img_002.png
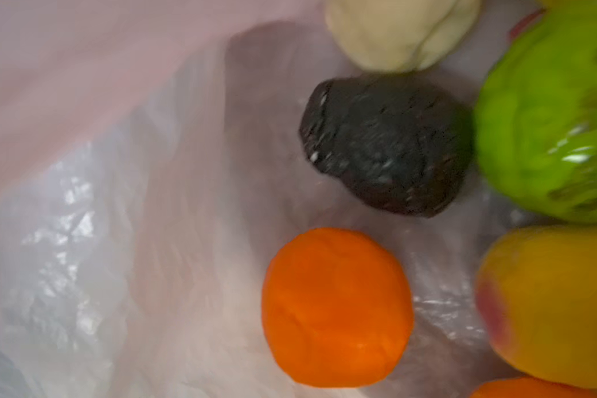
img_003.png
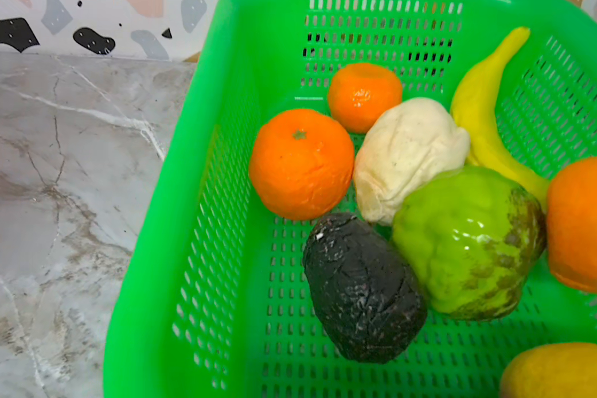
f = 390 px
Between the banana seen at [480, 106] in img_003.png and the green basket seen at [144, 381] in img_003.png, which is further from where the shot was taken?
the banana
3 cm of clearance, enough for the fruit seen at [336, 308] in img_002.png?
nope
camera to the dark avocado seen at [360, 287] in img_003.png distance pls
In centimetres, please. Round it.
18 cm
